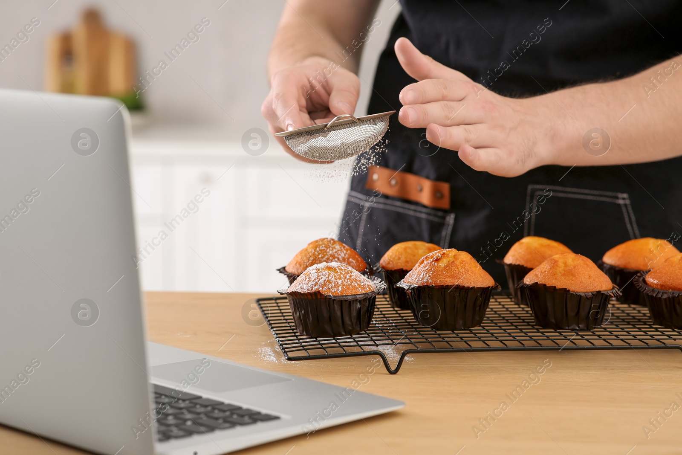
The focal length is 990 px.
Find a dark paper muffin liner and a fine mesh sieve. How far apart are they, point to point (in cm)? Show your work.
Dark paper muffin liner: pixel (332, 311), depth ≈ 77.1 cm
Fine mesh sieve: pixel (337, 136), depth ≈ 81.9 cm
Gap in the image plane ≈ 14.0 cm
Depth gap = 81.9 − 77.1 = 4.8 cm
Distance = √(gap in the image plane² + depth gap²) = √(14.0² + 4.8²) = 14.8 cm
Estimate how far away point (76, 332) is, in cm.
55.6
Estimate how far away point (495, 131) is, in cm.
82.6
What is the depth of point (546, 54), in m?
0.98
